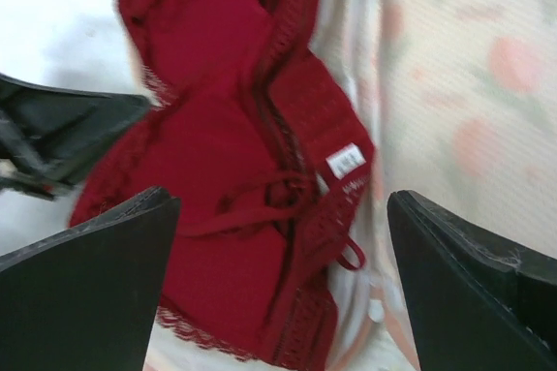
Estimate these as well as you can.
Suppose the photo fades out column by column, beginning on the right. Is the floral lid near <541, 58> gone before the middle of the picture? yes
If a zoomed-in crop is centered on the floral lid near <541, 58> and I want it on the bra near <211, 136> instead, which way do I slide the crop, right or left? left
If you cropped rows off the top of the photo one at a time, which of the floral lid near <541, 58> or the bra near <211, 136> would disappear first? the floral lid
